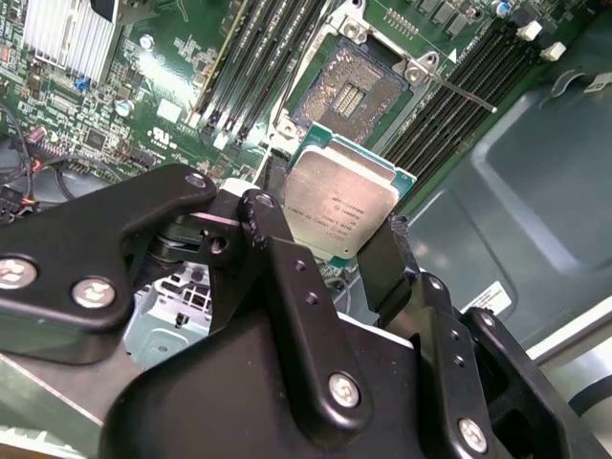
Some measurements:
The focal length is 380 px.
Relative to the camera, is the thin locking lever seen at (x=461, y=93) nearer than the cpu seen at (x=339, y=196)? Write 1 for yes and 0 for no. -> 0
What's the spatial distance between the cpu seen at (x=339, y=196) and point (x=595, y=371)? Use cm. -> 29.2
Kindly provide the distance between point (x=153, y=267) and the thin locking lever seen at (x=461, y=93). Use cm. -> 21.6
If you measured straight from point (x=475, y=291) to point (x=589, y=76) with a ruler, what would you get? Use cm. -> 13.2
